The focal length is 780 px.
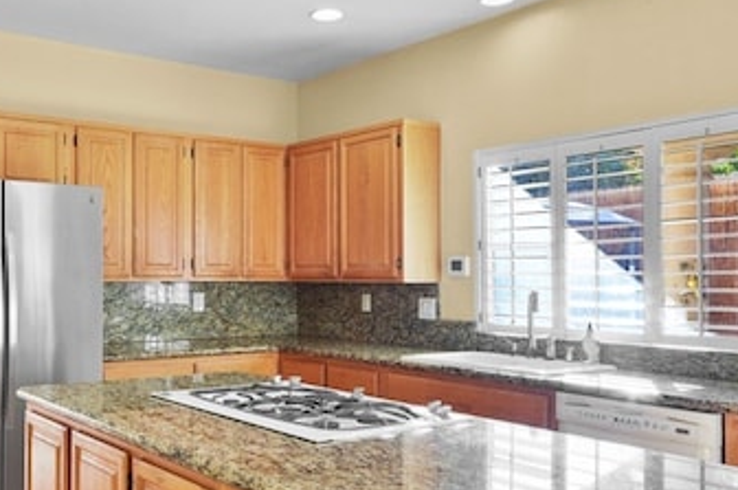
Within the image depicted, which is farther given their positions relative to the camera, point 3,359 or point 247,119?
point 247,119

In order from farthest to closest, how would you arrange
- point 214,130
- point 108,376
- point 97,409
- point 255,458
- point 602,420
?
point 214,130
point 108,376
point 602,420
point 97,409
point 255,458

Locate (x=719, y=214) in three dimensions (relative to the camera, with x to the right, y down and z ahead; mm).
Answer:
(1426, -123, 3510)

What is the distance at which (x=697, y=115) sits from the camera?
11.8 feet

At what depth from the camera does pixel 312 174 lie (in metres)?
5.05

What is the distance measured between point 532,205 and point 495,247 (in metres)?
0.32

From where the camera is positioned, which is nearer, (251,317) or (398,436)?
(398,436)

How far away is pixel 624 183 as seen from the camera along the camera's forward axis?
3.83 meters

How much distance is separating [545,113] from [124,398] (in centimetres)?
269

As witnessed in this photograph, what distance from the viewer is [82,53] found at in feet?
15.1

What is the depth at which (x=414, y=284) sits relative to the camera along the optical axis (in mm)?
4777

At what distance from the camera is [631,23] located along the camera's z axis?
3.83 m

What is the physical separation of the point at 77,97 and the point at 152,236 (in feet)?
3.20

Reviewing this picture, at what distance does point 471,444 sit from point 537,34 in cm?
284

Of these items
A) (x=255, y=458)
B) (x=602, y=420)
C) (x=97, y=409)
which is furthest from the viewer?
(x=602, y=420)

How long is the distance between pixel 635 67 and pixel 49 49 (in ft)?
10.4

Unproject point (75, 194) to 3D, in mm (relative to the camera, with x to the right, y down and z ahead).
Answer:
(-1486, -258, 3794)

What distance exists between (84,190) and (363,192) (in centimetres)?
166

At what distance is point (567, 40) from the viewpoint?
13.4ft

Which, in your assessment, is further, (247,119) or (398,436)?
(247,119)

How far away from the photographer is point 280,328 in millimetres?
5574

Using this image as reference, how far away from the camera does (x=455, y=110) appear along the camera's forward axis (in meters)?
4.61

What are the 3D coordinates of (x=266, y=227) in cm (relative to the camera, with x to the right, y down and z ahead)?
(-69, -12, 515)
